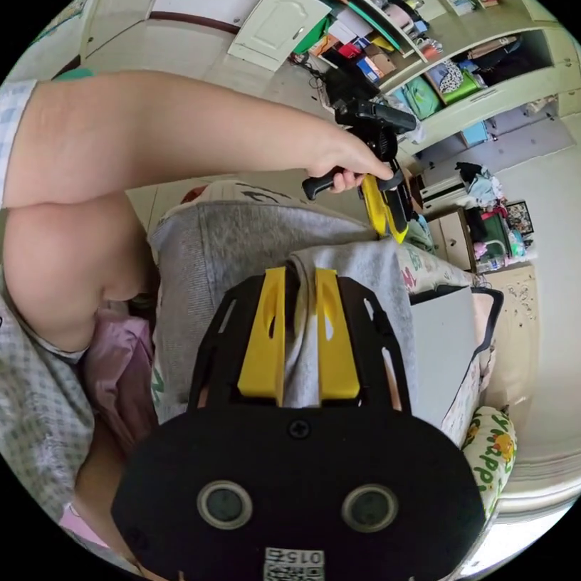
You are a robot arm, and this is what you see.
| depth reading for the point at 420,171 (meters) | 1.93 |
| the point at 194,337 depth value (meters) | 0.15 |
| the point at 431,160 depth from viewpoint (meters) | 1.78 |
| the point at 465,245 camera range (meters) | 1.21 |
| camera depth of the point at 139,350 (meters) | 0.35 |
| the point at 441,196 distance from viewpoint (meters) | 1.39 |
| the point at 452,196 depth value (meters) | 1.29 |
